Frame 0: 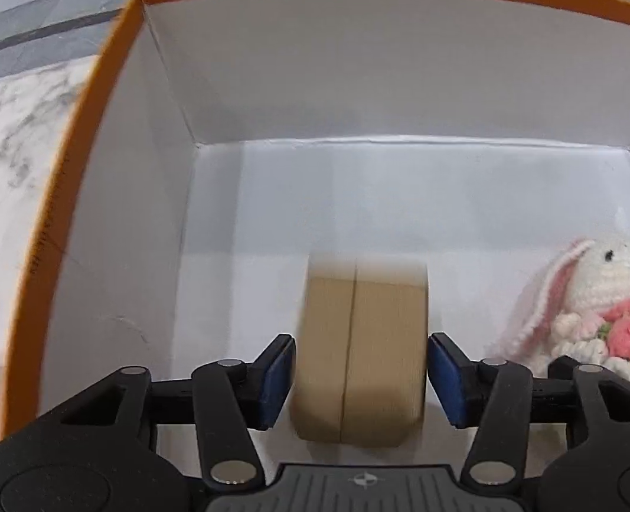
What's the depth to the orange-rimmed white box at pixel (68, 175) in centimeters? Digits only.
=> 11.9
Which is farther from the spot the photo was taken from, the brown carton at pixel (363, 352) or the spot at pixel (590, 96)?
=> spot at pixel (590, 96)
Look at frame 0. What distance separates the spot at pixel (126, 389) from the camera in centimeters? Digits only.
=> 8.7
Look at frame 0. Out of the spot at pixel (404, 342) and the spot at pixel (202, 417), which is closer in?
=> spot at pixel (202, 417)
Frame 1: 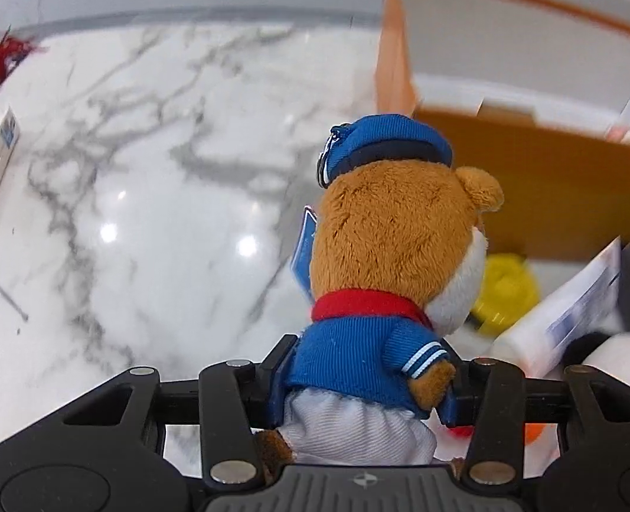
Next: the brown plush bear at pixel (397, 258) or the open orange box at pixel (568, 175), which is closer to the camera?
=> brown plush bear
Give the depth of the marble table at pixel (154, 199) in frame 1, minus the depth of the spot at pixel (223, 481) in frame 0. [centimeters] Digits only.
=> 24.8
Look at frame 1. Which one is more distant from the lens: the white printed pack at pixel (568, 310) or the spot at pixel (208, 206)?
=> spot at pixel (208, 206)
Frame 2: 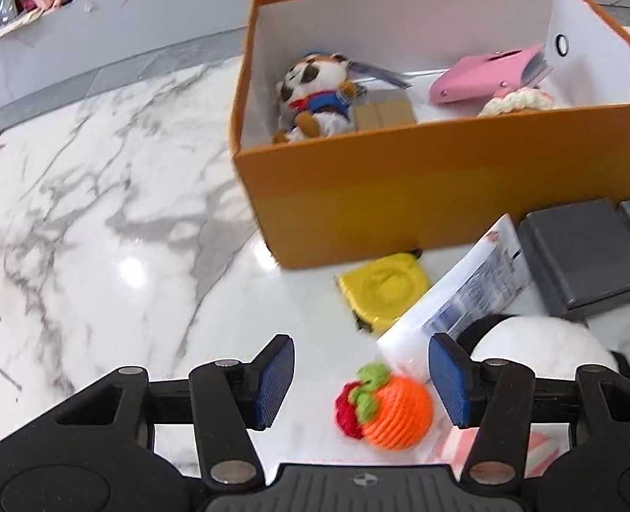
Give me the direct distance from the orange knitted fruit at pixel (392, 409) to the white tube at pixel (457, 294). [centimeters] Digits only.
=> 7.5
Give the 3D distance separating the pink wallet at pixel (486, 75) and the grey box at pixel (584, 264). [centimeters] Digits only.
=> 18.2
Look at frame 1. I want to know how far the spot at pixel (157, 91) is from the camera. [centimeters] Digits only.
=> 38.7
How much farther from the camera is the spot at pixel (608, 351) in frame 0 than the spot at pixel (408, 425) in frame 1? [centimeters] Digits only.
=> 2.3
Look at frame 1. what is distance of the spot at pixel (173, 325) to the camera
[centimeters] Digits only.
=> 25.4
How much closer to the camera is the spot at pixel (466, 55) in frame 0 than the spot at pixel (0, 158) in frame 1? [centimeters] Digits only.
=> 13.5
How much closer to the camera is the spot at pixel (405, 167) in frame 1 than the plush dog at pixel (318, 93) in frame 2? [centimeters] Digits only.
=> 21.8
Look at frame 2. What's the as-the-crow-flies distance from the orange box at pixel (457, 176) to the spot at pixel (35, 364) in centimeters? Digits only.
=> 35.4
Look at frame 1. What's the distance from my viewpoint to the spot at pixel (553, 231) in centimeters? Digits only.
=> 25.4
